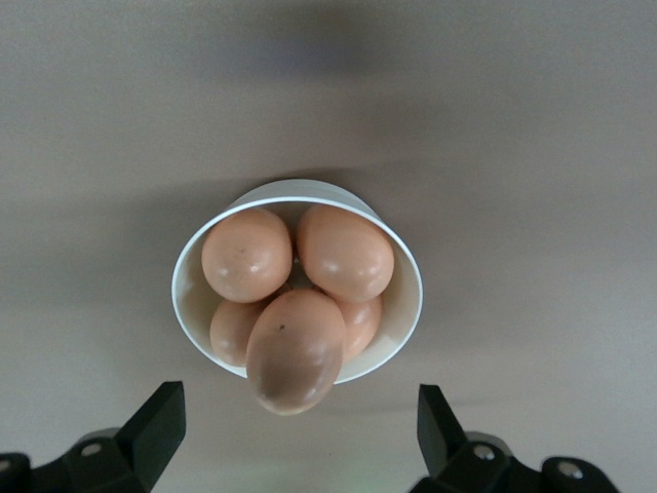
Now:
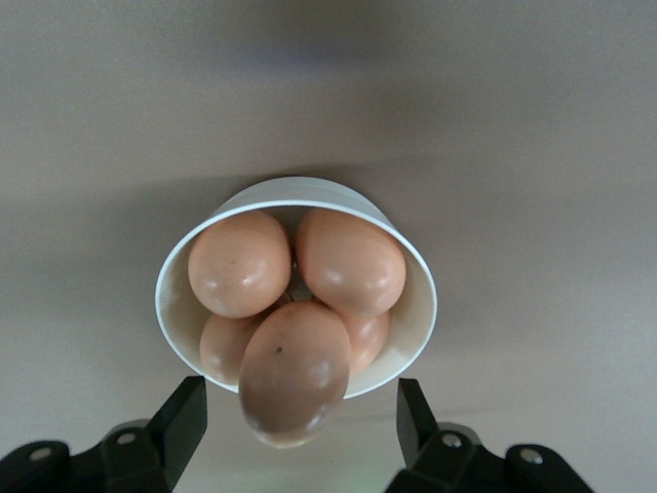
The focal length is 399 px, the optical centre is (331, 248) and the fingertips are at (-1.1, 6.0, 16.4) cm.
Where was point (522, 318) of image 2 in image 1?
[507, 311]
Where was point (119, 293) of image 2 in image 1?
[135, 287]
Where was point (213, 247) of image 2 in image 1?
[224, 238]
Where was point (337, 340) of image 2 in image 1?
[333, 321]
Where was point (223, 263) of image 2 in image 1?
[233, 252]
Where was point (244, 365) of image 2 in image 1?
[252, 342]
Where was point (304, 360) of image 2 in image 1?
[304, 335]
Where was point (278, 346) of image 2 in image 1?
[281, 324]
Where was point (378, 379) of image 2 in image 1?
[371, 364]
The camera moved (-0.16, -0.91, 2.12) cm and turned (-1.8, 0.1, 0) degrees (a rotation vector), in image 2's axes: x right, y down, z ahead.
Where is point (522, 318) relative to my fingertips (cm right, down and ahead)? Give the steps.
Match in image 1: (507, 311)
Lens distortion: small
With the camera's turn undone = (507, 311) rotated by (1.8, -0.1, 0) degrees = (505, 298)
Shift in y = 298 - 318 = -20 px
Pixels from centre = 298 - 248 = 50 px
Depth = (focal length * move down - pixels from centre * move ahead) / shift = (399 * (-0.91) - 50 * 2.12) / (-20) = (-363.09 - 106) / (-20) = -469.09 / (-20) = 23.5 cm
Right of the camera = (x - centre x) * depth / focal length = (522 - 331) * 23.5 / 399 = 11.2 cm
Down from the camera = (y - centre y) * depth / focal length = (318 - 248) * 23.5 / 399 = 4.1 cm
Offset = (right, down, depth) - fingertips = (11.2, 4.1, 23.5) - (-1.1, 6.0, 16.4) = (12.3, -1.9, 7.1) cm
If I closed now, would that point be between the fingertips? no
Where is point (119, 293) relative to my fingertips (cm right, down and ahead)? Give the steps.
Match in image 1: (135, 287)
Lens distortion: small
With the camera's turn undone = (135, 287) rotated by (1.8, -0.1, 0) degrees = (135, 274)
Shift in y = 274 - 293 = -19 px
Pixels from centre = 274 - 248 = 26 px
Depth = (focal length * move down - pixels from centre * move ahead) / shift = (399 * (-0.91) - 26 * 2.12) / (-19) = (-363.09 - 55.12) / (-19) = -418.21 / (-19) = 22.0 cm
Right of the camera = (x - centre x) * depth / focal length = (119 - 331) * 22.0 / 399 = -11.7 cm
Down from the camera = (y - centre y) * depth / focal length = (293 - 248) * 22.0 / 399 = 2.5 cm
Offset = (right, down, depth) - fingertips = (-11.7, 2.5, 22.0) - (-1.1, 6.0, 16.4) = (-10.6, -3.5, 5.6) cm
If I closed now, would that point be between the fingertips? no
